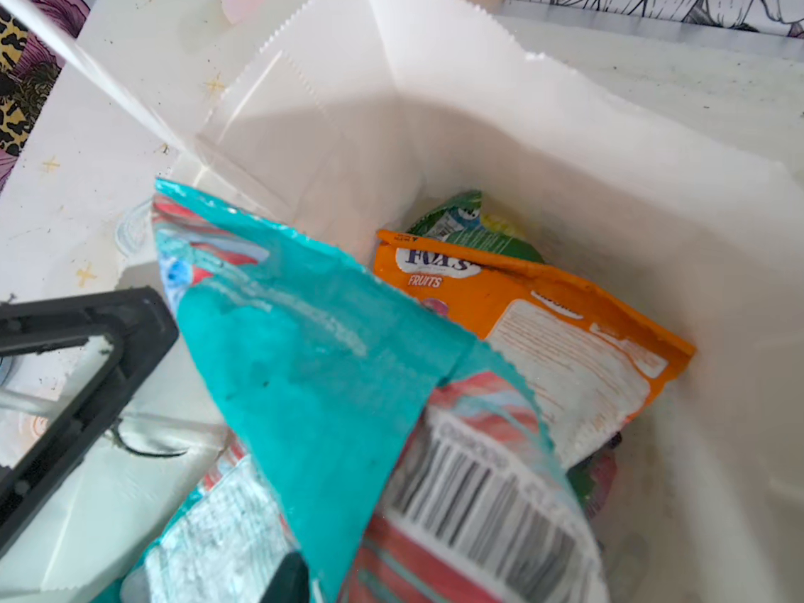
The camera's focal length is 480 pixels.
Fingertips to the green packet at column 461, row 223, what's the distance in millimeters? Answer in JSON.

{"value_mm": 176}

